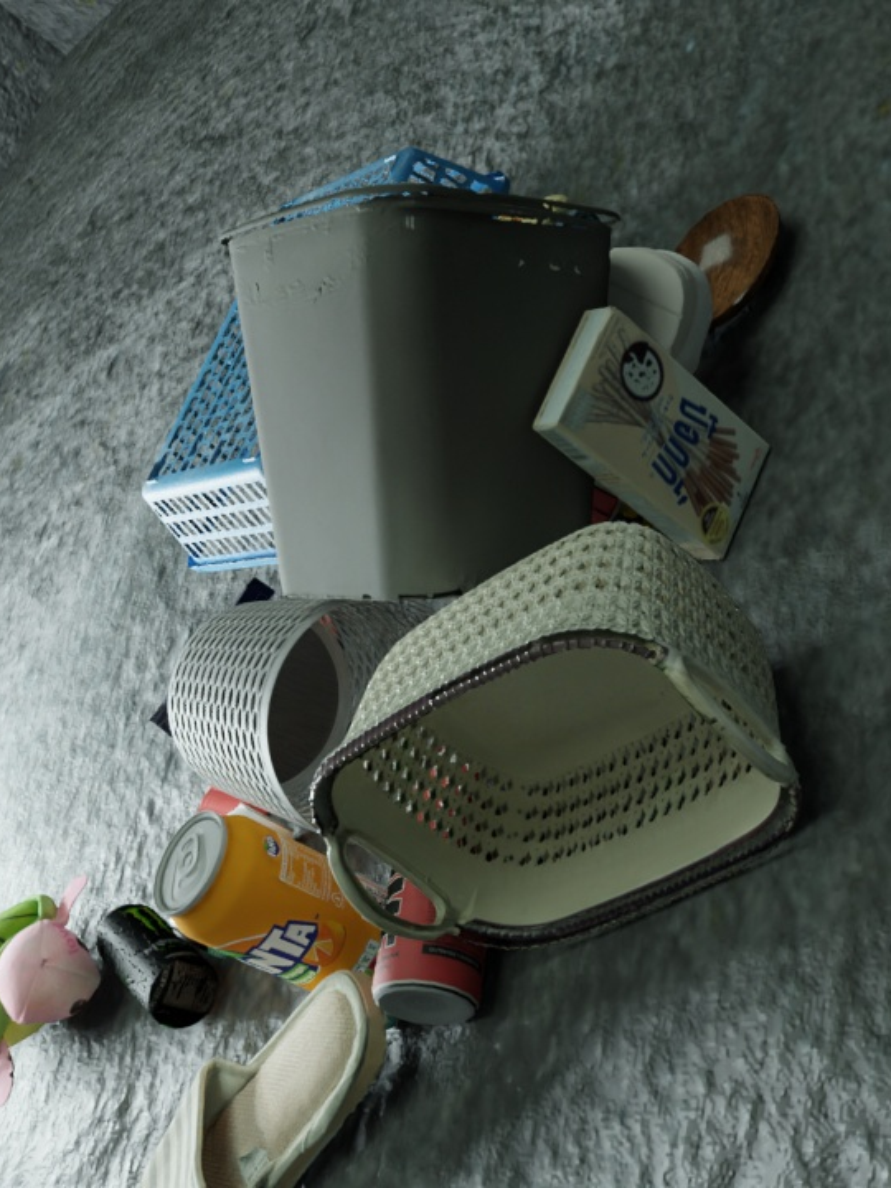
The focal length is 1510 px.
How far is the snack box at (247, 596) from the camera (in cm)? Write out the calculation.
Edges: (265, 581), (158, 728)
Actual size ≈ 15.0 cm
Size in pixels = √((265 - 158)² + (728 - 581)²) = 182 px
Depth = focal length · actual size / size in pixels = 1510 · 15.0 / 182 = 124.5 cm
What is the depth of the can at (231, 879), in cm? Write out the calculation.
Edges: (243, 804), (243, 963)
Actual size ≈ 11.4 cm
Size in pixels = 963 - 804 = 159 px
Depth = focal length · actual size / size in pixels = 1510 · 11.4 / 159 = 108.3 cm
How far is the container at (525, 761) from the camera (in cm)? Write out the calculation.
Edges: (329, 869), (767, 649)
Actual size ≈ 25.9 cm
Size in pixels = √((767 - 329)² + (869 - 649)²) = 490 px
Depth = focal length · actual size / size in pixels = 1510 · 25.9 / 490 = 79.8 cm
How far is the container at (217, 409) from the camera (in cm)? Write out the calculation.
Edges: (438, 158), (187, 564)
Actual size ≈ 39.5 cm
Size in pixels = √((438 - 187)² + (564 - 158)²) = 477 px
Depth = focal length · actual size / size in pixels = 1510 · 39.5 / 477 = 125.0 cm
